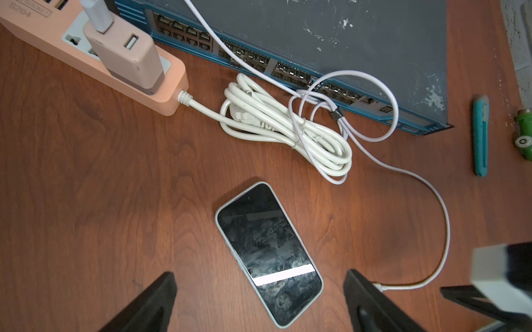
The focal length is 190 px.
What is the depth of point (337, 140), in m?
0.24
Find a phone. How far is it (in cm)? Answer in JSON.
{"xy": [263, 240], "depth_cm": 21.3}
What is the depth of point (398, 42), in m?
0.26
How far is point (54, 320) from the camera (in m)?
0.16
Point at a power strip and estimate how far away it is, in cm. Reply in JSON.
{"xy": [47, 23], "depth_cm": 15.9}
